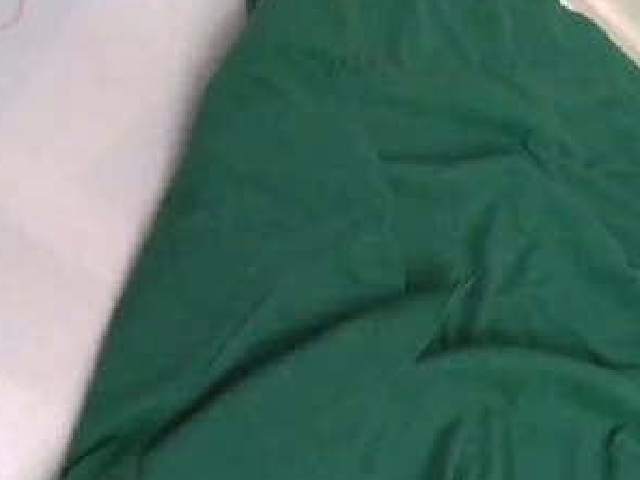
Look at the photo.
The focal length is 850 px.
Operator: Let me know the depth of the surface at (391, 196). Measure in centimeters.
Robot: 47.1
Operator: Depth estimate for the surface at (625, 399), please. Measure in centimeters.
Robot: 53.2
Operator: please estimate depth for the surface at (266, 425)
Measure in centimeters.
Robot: 38.0
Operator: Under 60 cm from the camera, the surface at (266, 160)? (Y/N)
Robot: Y.
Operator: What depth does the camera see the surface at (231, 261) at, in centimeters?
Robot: 39.8
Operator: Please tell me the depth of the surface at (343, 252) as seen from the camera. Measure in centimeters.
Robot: 44.0
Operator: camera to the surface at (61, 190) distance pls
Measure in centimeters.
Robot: 36.7
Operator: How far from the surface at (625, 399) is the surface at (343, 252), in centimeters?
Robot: 21.7
